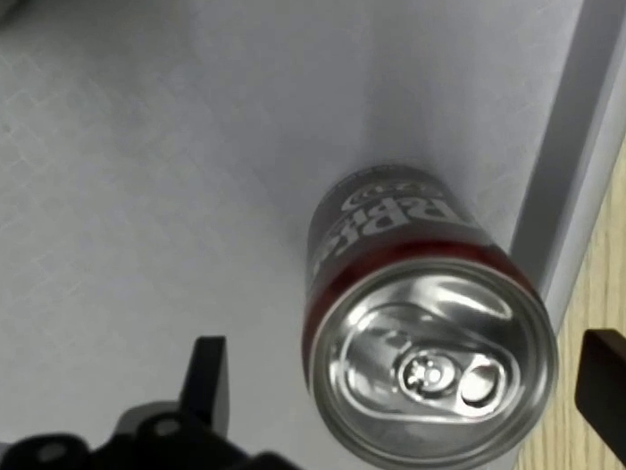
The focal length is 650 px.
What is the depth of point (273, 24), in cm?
21.7
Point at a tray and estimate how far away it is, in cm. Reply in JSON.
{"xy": [11, 205], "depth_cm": 24.3}
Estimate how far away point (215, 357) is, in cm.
14.3
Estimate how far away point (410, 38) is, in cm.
21.6
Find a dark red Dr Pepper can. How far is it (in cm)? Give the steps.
Location: (428, 330)
Opposite edges: (316, 403), (503, 253)
Size in pixels = sqrt((503 - 316)**2 + (403 - 253)**2) = 240 px
Physical size ~ 5.3 cm
Distance = focal length * physical size / size in pixels = 650 * 5.3 / 240 = 14.4 cm
